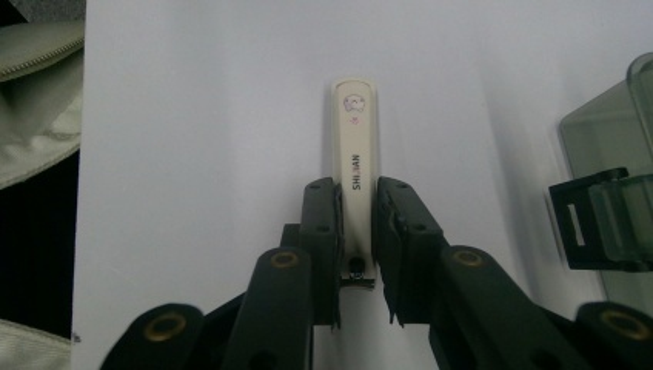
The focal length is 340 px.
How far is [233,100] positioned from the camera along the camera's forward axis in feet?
0.40

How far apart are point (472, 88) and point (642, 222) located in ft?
0.21

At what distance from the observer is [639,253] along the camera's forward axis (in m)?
0.08

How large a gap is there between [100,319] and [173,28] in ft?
0.35

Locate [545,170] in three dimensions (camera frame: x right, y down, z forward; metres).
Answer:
(0.076, -0.005, 0.115)

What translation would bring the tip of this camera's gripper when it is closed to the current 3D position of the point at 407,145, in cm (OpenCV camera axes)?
(2.0, -2.0, 0.5)

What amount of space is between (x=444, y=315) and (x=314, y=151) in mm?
70

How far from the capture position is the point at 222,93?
4.79 inches

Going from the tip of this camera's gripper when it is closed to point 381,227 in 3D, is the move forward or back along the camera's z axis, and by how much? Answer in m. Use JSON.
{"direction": "back", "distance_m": 0.028}

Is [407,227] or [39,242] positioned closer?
[407,227]

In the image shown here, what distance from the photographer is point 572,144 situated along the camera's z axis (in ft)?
0.37

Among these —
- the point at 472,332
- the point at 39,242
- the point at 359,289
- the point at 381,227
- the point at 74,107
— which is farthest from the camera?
the point at 74,107

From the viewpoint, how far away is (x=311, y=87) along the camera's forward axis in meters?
0.12

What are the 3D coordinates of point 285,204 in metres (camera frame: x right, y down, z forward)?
(-0.014, 0.007, 0.113)

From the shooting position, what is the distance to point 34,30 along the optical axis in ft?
0.71

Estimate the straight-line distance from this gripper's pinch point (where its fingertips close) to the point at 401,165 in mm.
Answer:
22

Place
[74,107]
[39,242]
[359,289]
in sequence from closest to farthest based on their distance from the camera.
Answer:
[359,289]
[39,242]
[74,107]

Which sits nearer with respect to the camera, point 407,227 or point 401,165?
point 407,227

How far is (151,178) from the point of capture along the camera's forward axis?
11.5 cm

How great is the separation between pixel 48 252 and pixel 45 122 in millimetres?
73

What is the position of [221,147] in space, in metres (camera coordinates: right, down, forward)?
(-0.037, -0.013, 0.117)

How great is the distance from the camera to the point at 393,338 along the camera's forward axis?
10.4 cm

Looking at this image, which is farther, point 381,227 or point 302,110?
point 302,110

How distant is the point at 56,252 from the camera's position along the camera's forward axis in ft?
0.55

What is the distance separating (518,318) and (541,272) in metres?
0.07

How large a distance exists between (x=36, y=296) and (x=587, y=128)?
235mm

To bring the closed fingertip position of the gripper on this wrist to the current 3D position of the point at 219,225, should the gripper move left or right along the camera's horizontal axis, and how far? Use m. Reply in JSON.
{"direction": "left", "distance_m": 0.044}
